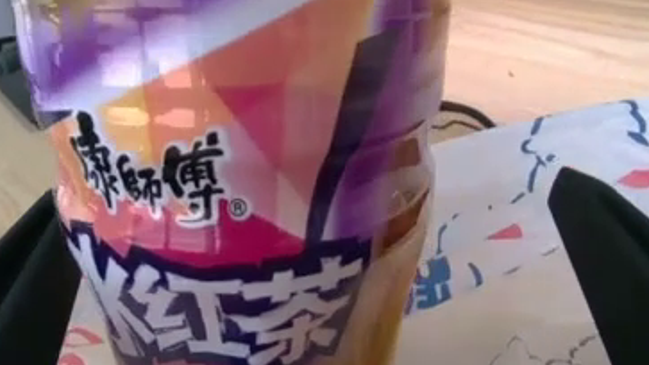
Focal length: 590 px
In three-dimensional space, how far apart are the spot at pixel 501,231 and the spot at pixel 506,237?
=> Around 0.6 cm.
Is distance camera to the spot at pixel 506,237 smaller than 40 cm? (Y/N)
=> Y.
What's the depth of the spot at pixel 22,190 in this frame?
=> Around 31.7 cm.
Which is farther away in this picture, the spot at pixel 9,201 or the spot at pixel 501,231?
=> The spot at pixel 9,201.
Quick check: how far is the spot at pixel 9,201 from the spot at pixel 22,190?
=> Around 1.3 cm.
